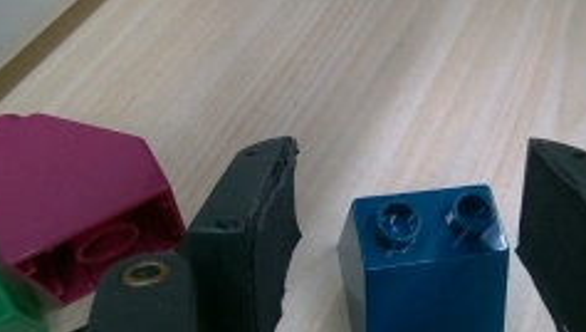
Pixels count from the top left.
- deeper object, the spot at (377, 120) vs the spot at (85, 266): The spot at (377, 120).
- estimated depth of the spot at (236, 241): 7 cm.
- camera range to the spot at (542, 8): 18 cm.
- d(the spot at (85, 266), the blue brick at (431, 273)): 8 cm.
